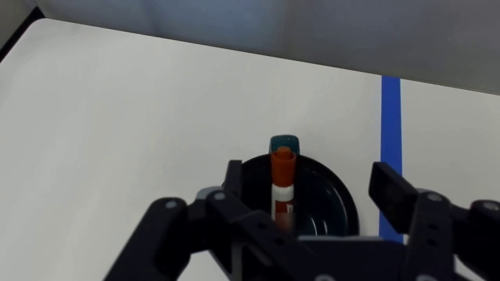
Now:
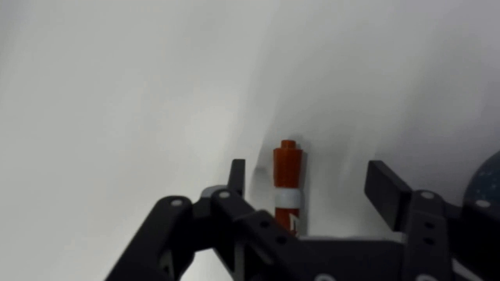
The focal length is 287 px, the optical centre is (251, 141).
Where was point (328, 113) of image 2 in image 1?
[185, 177]
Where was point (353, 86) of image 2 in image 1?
[200, 161]
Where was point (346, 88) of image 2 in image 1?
[196, 162]
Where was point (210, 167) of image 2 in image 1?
[109, 217]
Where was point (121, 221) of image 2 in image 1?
[40, 263]
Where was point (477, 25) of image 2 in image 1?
[262, 126]
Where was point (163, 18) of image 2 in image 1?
[87, 129]
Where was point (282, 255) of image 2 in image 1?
on the gripper
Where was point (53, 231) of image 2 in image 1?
out of view
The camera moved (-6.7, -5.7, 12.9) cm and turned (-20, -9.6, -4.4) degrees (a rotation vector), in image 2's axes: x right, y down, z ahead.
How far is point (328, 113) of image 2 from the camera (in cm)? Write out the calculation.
In image 1: (185, 177)
Lens distortion: small
Without the rotation = (185, 177) rotated by (20, 9.6, 4.4) degrees = (235, 72)
Parallax in x = 235 - 328 = -93 px
Pixels from centre = 235 - 251 = -16 px
Depth = (focal length · move right - pixels from centre · move ahead) / parallax = (287 · (-6.7) - (-16) · 12.9) / (-93) = (-1922.9 - (-206.4)) / (-93) = -1716.5 / (-93) = 18.5 cm
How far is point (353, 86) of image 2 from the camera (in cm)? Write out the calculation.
In image 1: (200, 161)
Lens distortion: small
Without the rotation = (200, 161) rotated by (20, 9.6, 4.4) degrees = (251, 57)
Parallax in x = 251 - 353 = -102 px
Pixels from centre = 251 - 251 = 0 px
Depth = (focal length · move right - pixels from centre · move ahead) / parallax = (287 · (-6.7) - 0 · 12.9) / (-102) = (-1922.9 - 0) / (-102) = -1922.9 / (-102) = 18.9 cm
